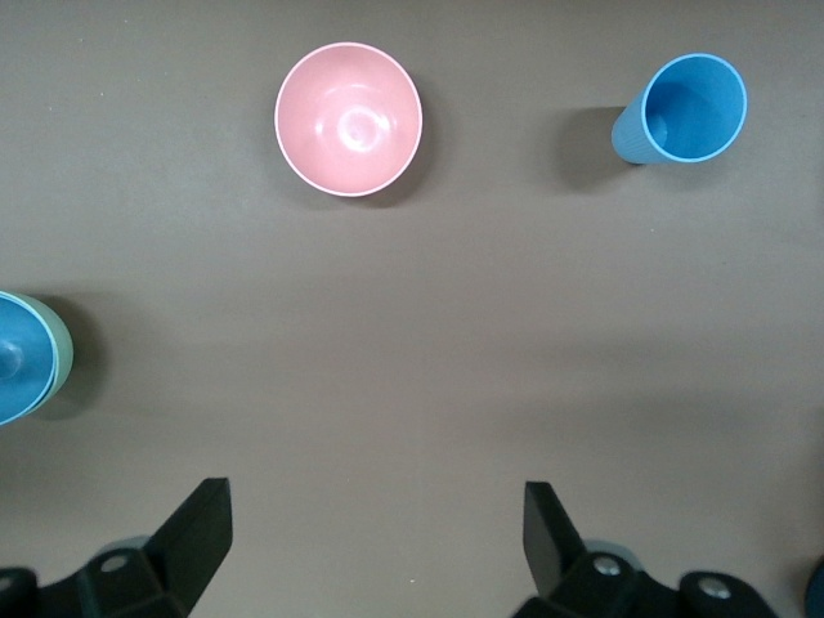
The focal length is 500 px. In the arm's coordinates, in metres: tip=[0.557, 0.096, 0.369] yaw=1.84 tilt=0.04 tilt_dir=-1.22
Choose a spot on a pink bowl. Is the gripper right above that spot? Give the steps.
Pink bowl: pixel (348, 108)
Where the gripper would land: (417, 325)
Offset right in the picture: about -0.064 m
Offset up in the picture: about 0.218 m
Picture right, in the arm's axes = (cos(yaw), sin(yaw)) = (cos(1.84), sin(1.84)) = (-0.266, 0.964)
Picture up, in the arm's axes = (-sin(yaw), cos(yaw)) = (-0.964, -0.266)
Move = offset right * picture right + offset up * picture up = -0.064 * (-0.266, 0.964) + 0.218 * (-0.964, -0.266) = (-0.193, -0.120) m
Goal = tip + move = (0.557, 0.096) + (-0.193, -0.120) = (0.364, -0.024) m
Distance to move = sqrt((-0.193)^2 + (-0.120)^2) = 0.227 m
Lined up (within 0.02 m)? 0.227 >= 0.02, so no
